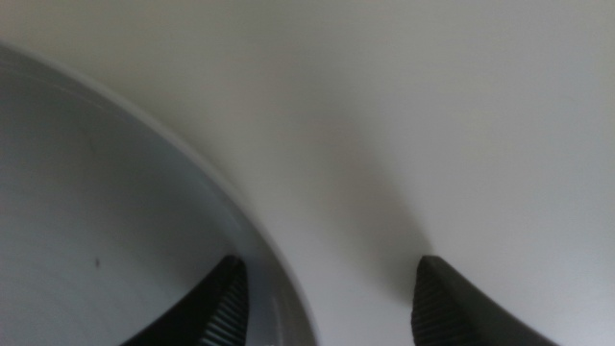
Prompt: From pixel 318,203, how far is pixel 490,264 in centimeters? Roughly is fine. Spell it out.
Response: Five centimetres.

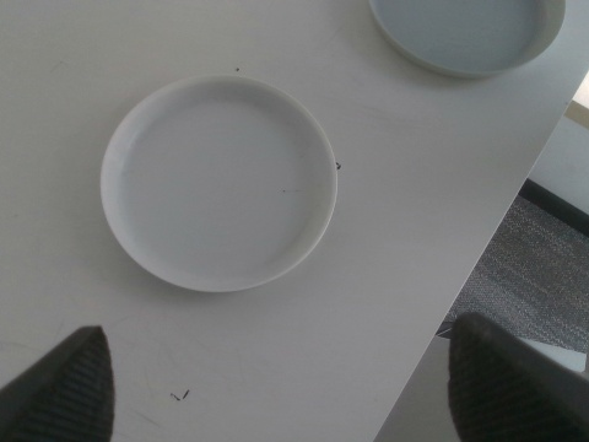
Prompt: From pixel 167,43, how far is pixel 117,253 in centimeters? Roughly is fine. Spell it out.
Response: Twenty centimetres.

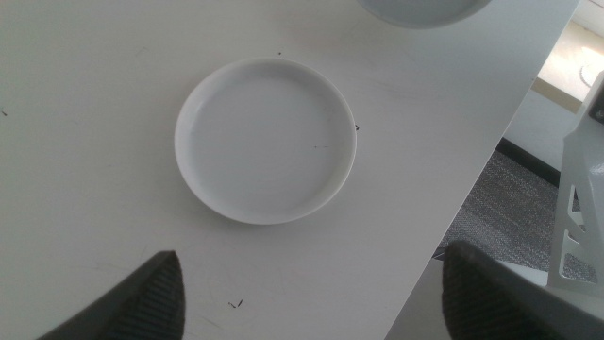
Prompt: From pixel 360,281, how far is pixel 51,73 in centimeters? Roughly is fine. Spell it out.
Response: Forty centimetres.

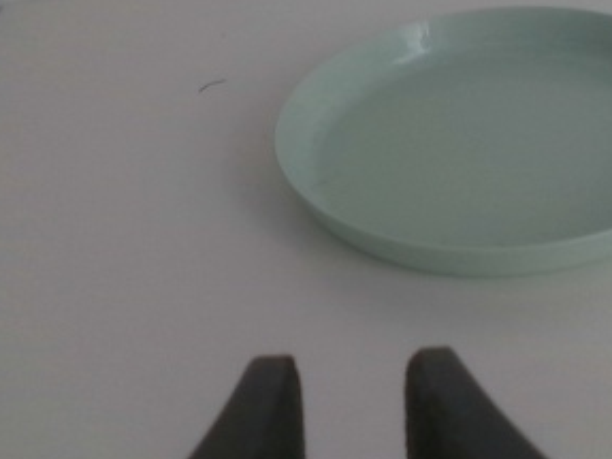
Prompt: From pixel 47,306, how far is pixel 425,50 in centimeters? Roughly is fine. Spell it out.
Response: Twenty-three centimetres.

